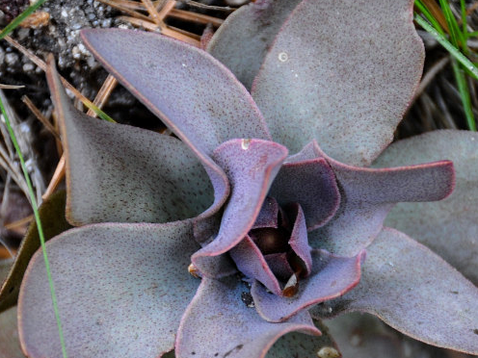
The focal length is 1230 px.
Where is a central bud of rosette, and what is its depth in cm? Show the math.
Position in the image: (276, 249)
Opposite edges: (273, 293), (278, 202)
Span in pixels = sqrt((278 - 273)**2 + (293 - 202)**2) = 91 px
Physical span ~ 2.0 cm
Distance from the camera = focal length * physical span / span in pixels = 1230 * 2.0 / 91 = 27.0 cm
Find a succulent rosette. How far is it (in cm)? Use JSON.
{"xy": [268, 247], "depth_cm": 27.6}
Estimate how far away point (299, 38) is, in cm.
27.7
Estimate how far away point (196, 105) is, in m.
0.27
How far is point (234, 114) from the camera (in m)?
0.27
